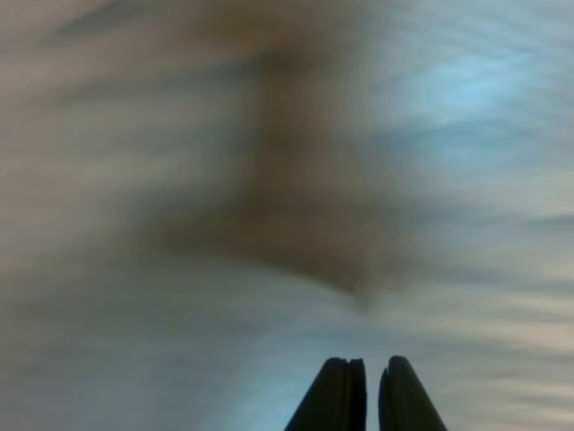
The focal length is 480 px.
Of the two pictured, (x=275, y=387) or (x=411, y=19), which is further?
(x=275, y=387)

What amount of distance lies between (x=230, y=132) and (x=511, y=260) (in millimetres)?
74

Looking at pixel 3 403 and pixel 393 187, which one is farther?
pixel 3 403

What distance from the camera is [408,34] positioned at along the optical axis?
10.3 centimetres

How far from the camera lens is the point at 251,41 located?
0.349 feet

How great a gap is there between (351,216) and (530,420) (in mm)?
75

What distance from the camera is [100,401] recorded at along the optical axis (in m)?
0.128

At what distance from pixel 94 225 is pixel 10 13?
0.048 meters

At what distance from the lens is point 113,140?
0.372 ft

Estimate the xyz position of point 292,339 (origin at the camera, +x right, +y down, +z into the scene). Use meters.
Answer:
(0.002, 0.031, 0.120)

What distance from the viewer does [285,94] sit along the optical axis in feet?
0.354

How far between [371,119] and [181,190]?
0.047 m

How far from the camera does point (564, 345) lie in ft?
0.374

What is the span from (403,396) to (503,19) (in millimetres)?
83

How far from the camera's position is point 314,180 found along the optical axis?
111 mm

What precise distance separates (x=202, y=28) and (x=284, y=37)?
1.8 centimetres

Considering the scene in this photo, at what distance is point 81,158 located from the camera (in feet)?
0.377

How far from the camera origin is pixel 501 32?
0.101 meters

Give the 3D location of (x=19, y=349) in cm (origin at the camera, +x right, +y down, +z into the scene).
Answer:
(-6.5, 3.3, 12.6)

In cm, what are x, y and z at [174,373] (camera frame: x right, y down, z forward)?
(-2.8, 4.0, 12.4)

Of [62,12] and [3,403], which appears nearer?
[62,12]
